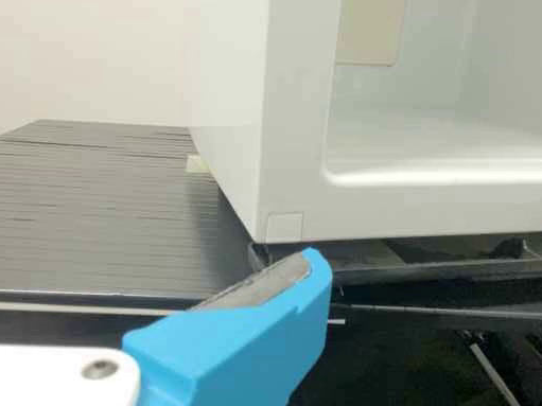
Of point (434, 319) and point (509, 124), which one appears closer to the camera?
point (434, 319)

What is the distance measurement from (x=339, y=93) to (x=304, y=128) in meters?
0.319

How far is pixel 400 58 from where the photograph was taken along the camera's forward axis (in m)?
0.535

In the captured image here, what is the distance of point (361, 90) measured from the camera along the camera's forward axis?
54.4 cm

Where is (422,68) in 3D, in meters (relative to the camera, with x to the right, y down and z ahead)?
(0.168, -0.150, 0.542)

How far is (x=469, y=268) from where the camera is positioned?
28.1 centimetres

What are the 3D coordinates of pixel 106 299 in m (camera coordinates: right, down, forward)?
(-0.097, 0.057, 0.279)

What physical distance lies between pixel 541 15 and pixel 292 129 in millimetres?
335

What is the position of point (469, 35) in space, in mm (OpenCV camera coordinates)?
(216, -183, 534)

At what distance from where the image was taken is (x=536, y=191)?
27.9 centimetres

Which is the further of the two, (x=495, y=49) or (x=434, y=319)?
(x=495, y=49)

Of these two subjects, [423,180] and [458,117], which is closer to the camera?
[423,180]

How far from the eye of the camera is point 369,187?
26.1 cm

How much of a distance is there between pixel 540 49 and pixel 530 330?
11.25 inches

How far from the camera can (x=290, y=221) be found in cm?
25.9

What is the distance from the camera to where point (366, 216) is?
26.7 cm

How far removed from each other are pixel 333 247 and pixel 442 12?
0.365m

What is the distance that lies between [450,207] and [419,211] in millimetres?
18

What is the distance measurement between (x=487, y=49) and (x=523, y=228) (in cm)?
29.9

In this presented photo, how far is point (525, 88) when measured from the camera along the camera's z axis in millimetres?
461

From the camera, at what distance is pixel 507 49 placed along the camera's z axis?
0.486 meters
